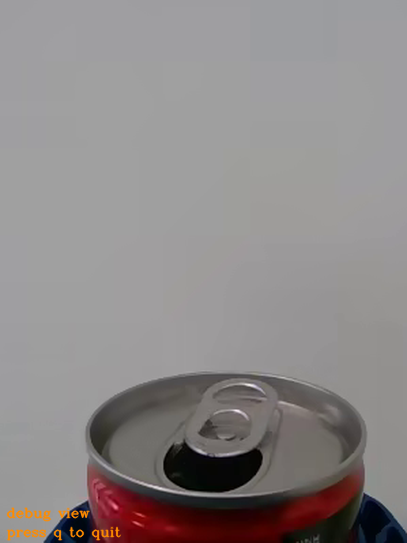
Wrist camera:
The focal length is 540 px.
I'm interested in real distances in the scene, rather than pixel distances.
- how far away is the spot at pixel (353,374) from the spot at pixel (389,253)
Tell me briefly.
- Roughly 8.2 centimetres.
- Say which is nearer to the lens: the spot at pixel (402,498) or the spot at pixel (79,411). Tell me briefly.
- The spot at pixel (402,498) is in front.
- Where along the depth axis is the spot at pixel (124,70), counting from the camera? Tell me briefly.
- It's 38.9 centimetres away.
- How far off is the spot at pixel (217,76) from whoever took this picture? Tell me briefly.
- I'd estimate 35.8 centimetres.
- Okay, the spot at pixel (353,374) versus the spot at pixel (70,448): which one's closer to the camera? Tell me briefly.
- The spot at pixel (353,374) is the nearer one.
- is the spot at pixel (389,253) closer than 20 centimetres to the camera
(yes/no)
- No
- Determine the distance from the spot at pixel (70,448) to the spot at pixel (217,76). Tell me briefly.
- 34.9 centimetres or so.
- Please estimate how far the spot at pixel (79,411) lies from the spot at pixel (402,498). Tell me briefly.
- Looks like 28.4 centimetres.
